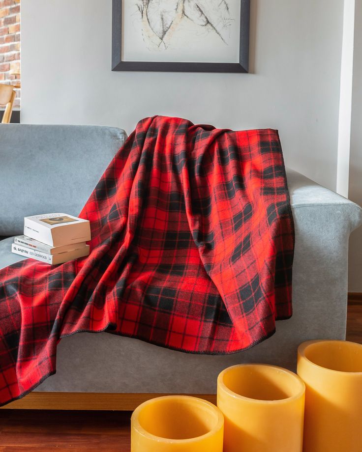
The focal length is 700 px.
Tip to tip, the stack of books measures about 0.7 ft.
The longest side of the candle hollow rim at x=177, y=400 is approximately 0.6 ft.
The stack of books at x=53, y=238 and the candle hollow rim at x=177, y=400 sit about 1.9 ft from each other.
